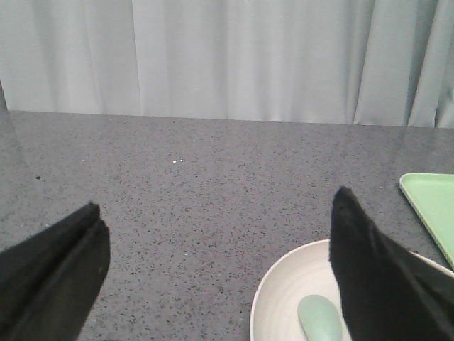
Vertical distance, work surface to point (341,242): 0.223 metres.
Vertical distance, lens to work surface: 0.292 metres.
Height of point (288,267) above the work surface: 0.020 metres.
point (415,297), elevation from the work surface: 0.235 metres.
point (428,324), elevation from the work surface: 0.233 metres.
